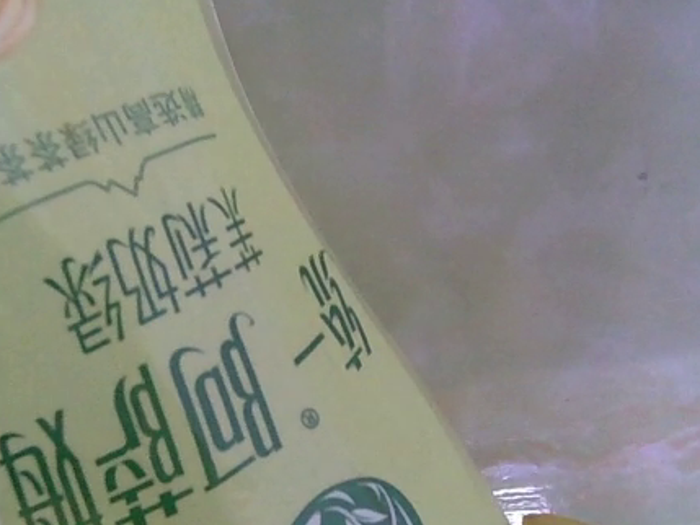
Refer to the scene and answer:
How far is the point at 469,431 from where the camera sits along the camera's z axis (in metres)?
0.12

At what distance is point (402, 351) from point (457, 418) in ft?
0.06

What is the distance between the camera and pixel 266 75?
11.0cm

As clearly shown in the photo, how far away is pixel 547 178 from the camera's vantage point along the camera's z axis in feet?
0.36

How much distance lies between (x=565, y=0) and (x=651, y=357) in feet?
0.21

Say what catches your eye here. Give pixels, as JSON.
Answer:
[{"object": "green bottle", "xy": [196, 400]}]

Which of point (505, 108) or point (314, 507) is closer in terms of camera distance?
point (314, 507)

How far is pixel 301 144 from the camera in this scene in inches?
4.42

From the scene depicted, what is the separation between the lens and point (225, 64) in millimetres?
109

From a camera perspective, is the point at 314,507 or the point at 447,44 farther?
the point at 447,44

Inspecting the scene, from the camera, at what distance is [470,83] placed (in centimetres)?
10.8

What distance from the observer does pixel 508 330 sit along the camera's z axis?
0.384ft

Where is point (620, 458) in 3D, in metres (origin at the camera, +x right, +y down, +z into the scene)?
(0.051, 0.037, 0.121)

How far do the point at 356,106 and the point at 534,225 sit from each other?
37 millimetres

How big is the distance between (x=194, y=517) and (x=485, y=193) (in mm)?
75

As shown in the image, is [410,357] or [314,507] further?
[410,357]

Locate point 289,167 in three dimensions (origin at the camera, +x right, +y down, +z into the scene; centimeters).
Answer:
(-1.1, -1.7, 11.3)

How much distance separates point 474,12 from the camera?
106 mm
